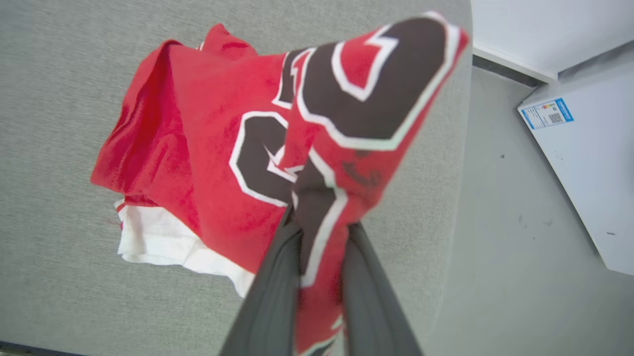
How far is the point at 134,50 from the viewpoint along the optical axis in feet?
0.64

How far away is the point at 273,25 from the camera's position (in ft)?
0.73

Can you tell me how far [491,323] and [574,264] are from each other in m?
0.39

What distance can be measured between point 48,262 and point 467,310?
902 millimetres

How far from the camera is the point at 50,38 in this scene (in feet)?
0.59

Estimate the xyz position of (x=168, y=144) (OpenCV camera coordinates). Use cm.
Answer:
(-10.6, -2.1, 17.4)

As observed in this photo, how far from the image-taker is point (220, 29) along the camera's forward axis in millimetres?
207

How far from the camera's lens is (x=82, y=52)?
18.6cm

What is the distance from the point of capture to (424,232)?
10.05 inches

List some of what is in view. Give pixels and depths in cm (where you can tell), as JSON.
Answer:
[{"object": "white panel", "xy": [590, 187], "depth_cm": 67.7}, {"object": "pale floor", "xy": [496, 257], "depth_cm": 72.3}, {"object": "white sleeve", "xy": [158, 242], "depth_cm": 18.6}, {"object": "garment", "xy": [197, 148]}]

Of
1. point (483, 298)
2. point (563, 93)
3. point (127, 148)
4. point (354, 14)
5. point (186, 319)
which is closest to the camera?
point (127, 148)

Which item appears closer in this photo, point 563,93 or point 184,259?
point 184,259

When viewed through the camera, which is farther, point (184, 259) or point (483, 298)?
point (483, 298)

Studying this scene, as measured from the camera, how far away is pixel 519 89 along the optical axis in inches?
29.95

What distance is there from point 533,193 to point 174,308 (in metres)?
0.98

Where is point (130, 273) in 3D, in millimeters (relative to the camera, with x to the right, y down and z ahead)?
(-150, 80, 192)

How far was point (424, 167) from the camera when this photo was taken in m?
0.26

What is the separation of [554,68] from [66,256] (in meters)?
1.07
